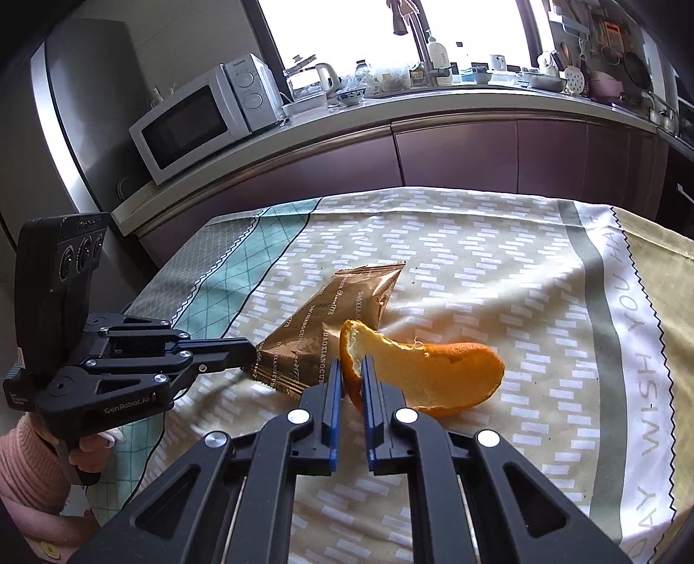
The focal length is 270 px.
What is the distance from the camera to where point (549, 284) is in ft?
0.456

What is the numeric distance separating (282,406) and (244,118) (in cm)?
75.9

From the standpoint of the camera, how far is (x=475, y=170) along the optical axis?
557 mm

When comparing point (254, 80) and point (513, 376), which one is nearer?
point (513, 376)

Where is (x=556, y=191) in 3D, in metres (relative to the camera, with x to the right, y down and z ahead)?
(0.650, -0.343, 0.594)

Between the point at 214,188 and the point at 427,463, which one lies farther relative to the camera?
the point at 214,188

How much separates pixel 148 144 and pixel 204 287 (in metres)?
0.728

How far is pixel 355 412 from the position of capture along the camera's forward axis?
5.30 inches

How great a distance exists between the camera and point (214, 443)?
62 millimetres

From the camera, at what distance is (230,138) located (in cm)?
59.4

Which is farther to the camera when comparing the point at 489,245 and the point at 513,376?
the point at 489,245

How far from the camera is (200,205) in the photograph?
1.780 ft

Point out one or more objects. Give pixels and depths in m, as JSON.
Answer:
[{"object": "orange peel", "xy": [430, 377], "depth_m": 0.115}, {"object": "tablecloth", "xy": [499, 269], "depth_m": 0.174}]

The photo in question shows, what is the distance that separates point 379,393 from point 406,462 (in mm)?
31

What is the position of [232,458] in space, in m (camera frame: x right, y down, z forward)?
(-0.034, 0.046, 0.063)

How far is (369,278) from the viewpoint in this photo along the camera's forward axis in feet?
0.555

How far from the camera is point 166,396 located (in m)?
0.104
